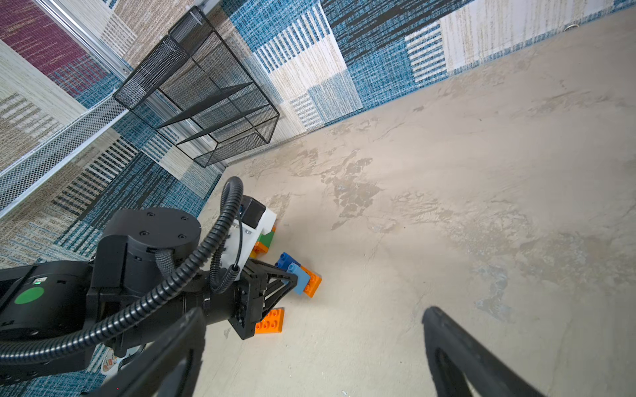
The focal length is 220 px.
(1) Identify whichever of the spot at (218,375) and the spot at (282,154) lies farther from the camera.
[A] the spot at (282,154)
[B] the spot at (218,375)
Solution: A
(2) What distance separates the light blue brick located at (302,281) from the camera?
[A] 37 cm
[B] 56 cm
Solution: A
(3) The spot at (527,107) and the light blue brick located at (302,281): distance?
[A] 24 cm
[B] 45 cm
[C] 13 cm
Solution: B
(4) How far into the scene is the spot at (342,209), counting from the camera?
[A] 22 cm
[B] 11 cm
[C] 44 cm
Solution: C
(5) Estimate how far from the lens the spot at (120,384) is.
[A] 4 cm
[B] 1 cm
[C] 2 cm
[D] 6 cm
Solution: D
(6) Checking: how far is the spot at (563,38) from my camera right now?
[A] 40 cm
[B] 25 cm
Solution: A
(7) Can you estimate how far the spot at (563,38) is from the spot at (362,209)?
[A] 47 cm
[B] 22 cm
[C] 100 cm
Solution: A
